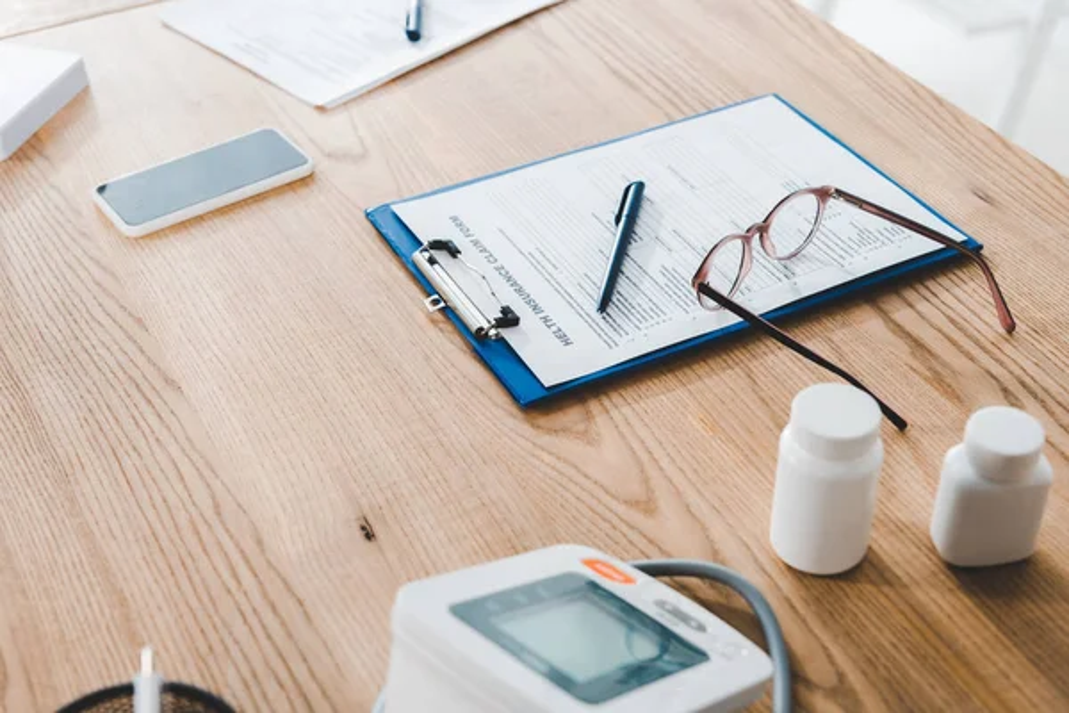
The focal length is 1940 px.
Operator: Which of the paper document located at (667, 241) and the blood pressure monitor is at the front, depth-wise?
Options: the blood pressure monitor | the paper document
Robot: the blood pressure monitor
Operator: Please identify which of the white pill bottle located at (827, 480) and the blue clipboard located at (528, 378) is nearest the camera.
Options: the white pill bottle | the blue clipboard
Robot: the white pill bottle
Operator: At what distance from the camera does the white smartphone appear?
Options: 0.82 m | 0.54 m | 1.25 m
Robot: 1.25 m
